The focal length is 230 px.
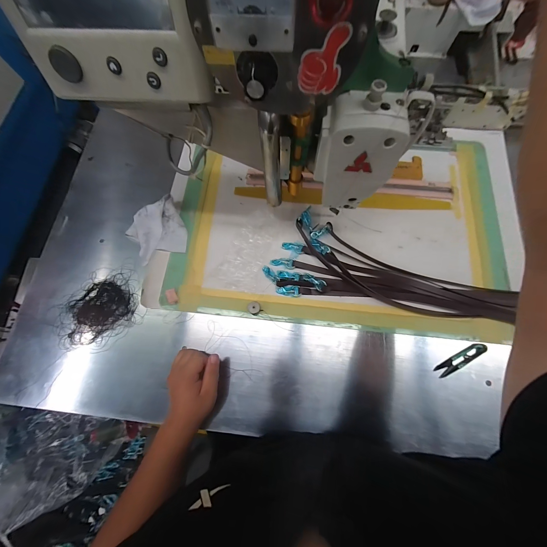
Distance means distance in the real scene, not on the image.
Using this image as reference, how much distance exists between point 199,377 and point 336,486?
0.784 feet

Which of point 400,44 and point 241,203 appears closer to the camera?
point 400,44

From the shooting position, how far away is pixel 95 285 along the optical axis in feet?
1.605

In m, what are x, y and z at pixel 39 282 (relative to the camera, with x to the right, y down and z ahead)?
(-0.496, 0.020, 0.494)

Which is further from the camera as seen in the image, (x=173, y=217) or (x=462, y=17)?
(x=462, y=17)

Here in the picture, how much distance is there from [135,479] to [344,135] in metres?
0.575

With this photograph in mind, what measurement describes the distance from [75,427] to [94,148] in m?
0.711

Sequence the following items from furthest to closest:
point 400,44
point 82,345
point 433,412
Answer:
point 82,345 > point 433,412 > point 400,44

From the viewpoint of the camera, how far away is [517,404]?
20.3 centimetres

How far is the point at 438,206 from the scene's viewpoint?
1.731 ft

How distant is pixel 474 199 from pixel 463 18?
1.512ft

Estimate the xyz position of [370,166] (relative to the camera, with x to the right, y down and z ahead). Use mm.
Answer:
(136, -150, 325)

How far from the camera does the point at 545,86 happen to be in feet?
0.658

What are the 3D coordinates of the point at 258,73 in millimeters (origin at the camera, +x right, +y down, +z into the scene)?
(-14, -182, 212)

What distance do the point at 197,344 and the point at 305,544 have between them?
1.116 feet

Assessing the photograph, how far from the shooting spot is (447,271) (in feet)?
1.572

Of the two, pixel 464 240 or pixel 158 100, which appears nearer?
pixel 158 100

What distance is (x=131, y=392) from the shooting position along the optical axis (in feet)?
1.450

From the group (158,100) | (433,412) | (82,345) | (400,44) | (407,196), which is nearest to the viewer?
(158,100)

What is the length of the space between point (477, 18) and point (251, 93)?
771 millimetres

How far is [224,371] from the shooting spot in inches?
19.38

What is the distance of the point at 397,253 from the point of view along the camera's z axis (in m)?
0.504

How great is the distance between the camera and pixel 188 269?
1.634 ft
